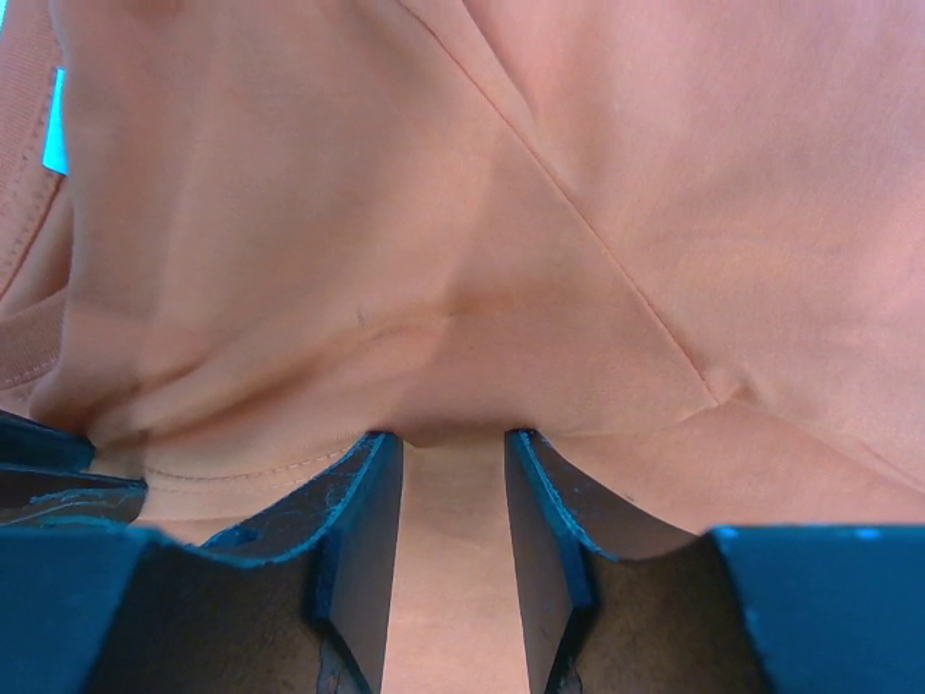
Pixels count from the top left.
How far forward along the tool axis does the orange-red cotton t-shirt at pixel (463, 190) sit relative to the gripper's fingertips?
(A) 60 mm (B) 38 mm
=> (B)
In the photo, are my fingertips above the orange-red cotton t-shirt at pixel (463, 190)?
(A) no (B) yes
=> (A)
